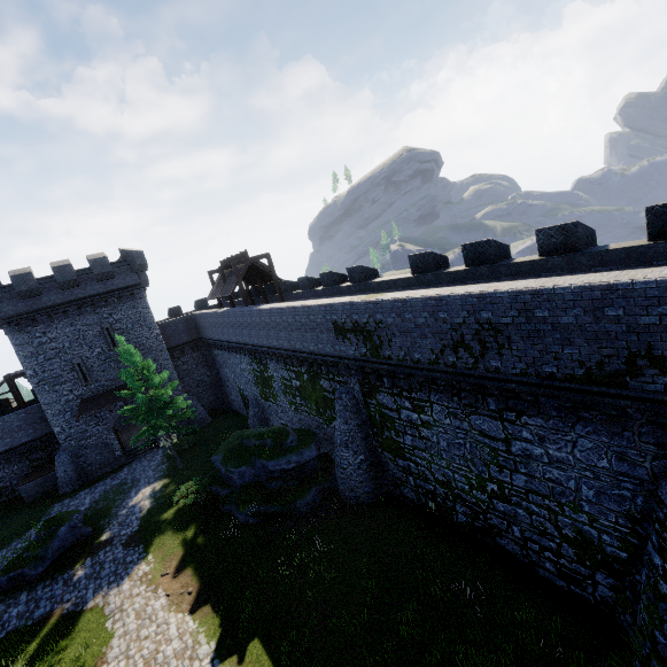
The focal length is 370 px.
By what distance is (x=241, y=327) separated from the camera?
26733 millimetres

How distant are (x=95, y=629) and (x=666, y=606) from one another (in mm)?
20014

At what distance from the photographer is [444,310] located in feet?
37.3

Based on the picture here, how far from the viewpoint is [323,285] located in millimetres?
24159

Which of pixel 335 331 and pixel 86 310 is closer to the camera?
pixel 335 331

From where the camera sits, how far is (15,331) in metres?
27.9

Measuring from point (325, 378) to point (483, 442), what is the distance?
9.55 metres

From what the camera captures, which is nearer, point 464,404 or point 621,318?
point 621,318

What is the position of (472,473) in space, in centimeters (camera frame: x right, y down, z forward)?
(518, 522, 1358)

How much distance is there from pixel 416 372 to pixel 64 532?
72.4ft

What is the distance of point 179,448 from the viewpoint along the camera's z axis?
30.6 meters

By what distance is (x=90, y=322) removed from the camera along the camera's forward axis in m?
30.5

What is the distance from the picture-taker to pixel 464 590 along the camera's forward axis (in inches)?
500

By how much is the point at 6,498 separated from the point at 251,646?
3002cm

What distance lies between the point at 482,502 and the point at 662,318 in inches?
367

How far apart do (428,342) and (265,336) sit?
44.7 ft

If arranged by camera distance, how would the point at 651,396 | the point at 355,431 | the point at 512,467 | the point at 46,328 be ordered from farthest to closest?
the point at 46,328
the point at 355,431
the point at 512,467
the point at 651,396

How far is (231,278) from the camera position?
28.2 metres

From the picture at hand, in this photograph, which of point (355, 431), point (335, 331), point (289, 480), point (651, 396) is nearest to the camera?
point (651, 396)

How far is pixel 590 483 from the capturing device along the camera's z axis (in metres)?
10.0

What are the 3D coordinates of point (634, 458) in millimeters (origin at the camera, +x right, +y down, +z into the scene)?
(7374, 3073, 8912)

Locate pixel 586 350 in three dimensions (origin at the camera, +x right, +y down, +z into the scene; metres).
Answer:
(5.87, 0.41, 8.48)
